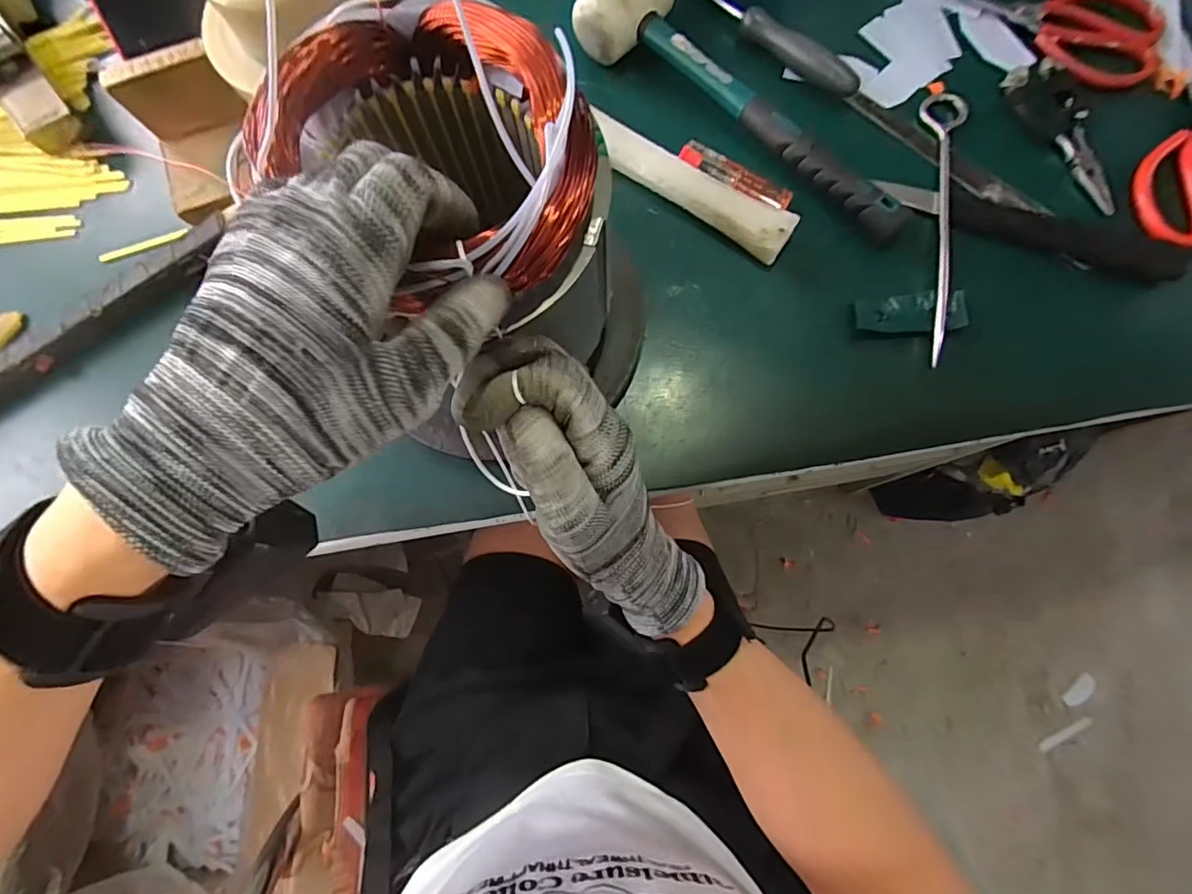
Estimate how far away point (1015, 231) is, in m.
0.362
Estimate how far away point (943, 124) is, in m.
0.373
